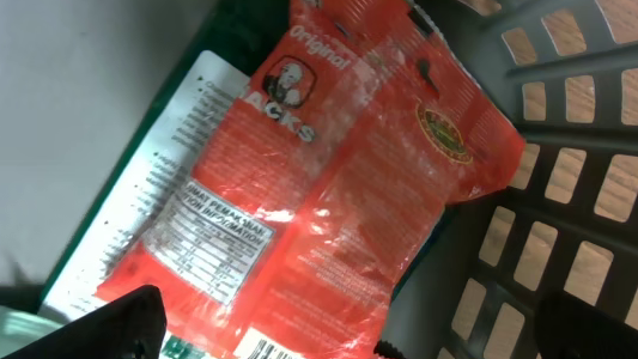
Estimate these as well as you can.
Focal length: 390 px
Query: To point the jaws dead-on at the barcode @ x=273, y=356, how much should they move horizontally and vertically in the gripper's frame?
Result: Left 2.6 cm; down 5.1 cm
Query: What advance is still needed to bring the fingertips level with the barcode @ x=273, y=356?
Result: 2.7 cm
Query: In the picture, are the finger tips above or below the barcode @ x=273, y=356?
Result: Above
